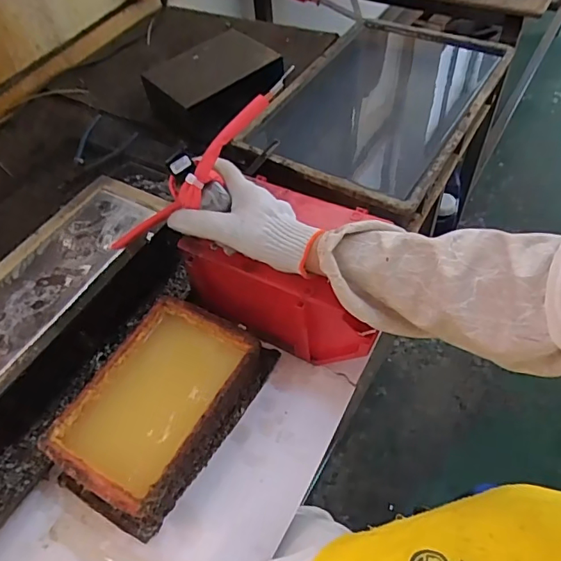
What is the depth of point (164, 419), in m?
0.47
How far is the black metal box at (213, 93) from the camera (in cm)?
86.6
